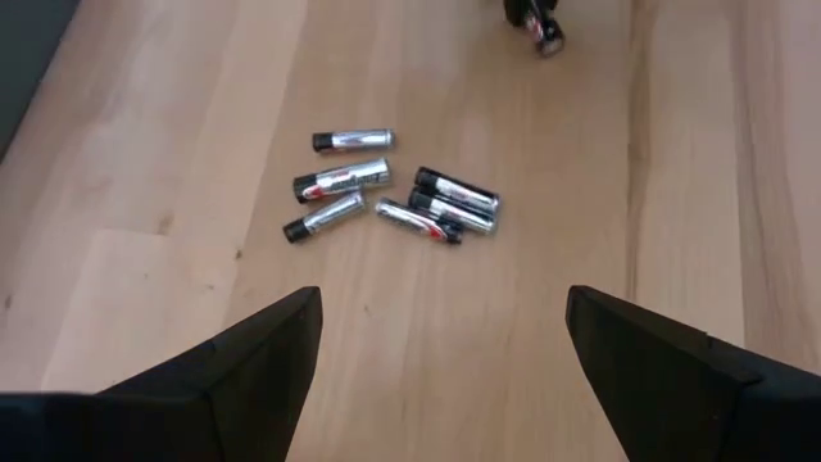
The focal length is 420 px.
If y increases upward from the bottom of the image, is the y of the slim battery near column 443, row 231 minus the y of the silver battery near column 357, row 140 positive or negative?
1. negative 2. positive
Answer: 1. negative
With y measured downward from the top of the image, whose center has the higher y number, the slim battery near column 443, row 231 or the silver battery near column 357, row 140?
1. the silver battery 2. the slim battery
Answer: 2. the slim battery
